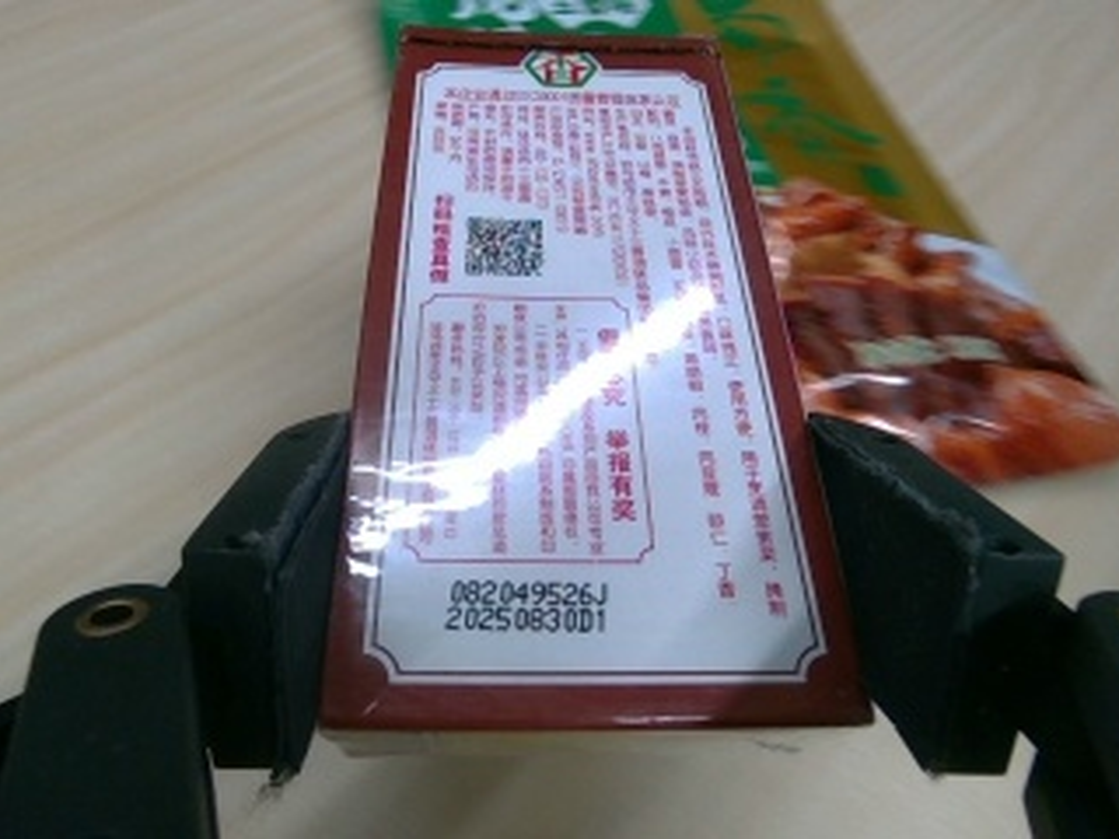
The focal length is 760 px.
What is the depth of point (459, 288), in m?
0.09
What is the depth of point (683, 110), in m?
0.11
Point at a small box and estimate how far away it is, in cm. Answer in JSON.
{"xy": [589, 585], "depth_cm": 7.5}
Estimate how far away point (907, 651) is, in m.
0.07
